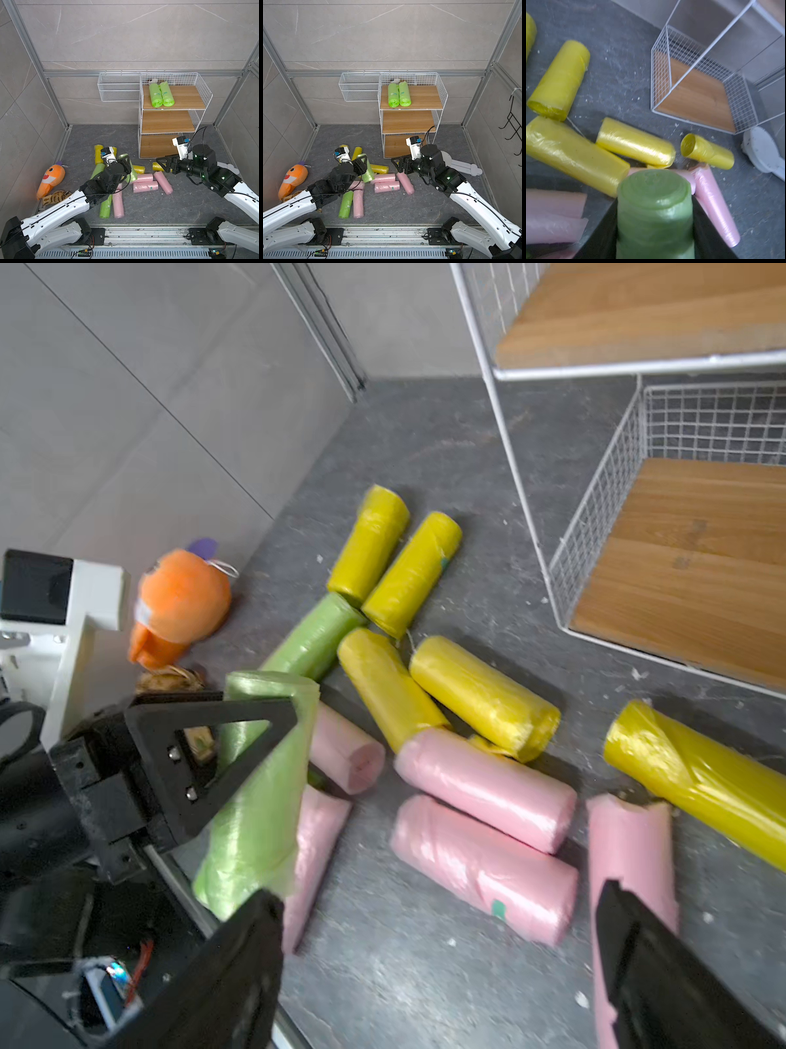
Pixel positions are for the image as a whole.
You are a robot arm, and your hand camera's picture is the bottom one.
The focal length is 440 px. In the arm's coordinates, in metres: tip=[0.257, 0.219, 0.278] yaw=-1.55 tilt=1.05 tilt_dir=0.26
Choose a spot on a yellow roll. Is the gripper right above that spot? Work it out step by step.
Yellow roll: pixel (720, 786)
Where the gripper would land: (595, 929)
Gap right in the picture ≈ 0.092 m
Gap up in the picture ≈ 0.071 m
Picture right, in the arm's axes = (cos(yaw), sin(yaw)) = (cos(-1.55), sin(-1.55)) = (0.021, -1.000)
Picture up, in the arm's axes = (-sin(yaw), cos(yaw)) = (1.000, 0.021)
Move = gap right * picture right + gap up * picture up = 0.092 * (0.021, -1.000) + 0.071 * (1.000, 0.021) = (0.073, -0.091) m
Goal = tip + move = (0.257, 0.219) + (0.073, -0.091) = (0.330, 0.128) m
Distance to move = sqrt(0.073^2 + (-0.091)^2) = 0.117 m
Lined up (within 0.02 m)? 0.117 >= 0.02, so no
